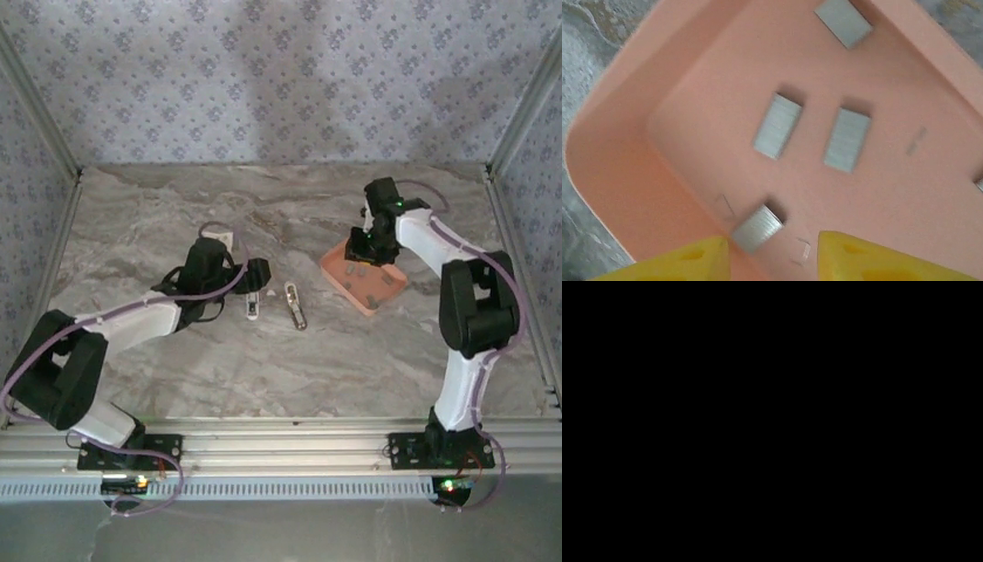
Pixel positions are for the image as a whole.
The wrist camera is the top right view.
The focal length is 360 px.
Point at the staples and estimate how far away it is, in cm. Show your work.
Pixel: (776, 126)
Edge pixels: (763, 154), (789, 100)
Size in the image = sqrt((789 - 763)^2 + (154 - 100)^2) = 60 px
Actual size ≈ 2.6 cm
Depth = focal length * actual size / size in the image = 360 * 2.6 / 60 = 15.6 cm
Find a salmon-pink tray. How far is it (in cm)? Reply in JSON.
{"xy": [613, 160], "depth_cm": 15.4}
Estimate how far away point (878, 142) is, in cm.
14.3
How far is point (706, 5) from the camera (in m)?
0.131
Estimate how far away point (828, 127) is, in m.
0.148
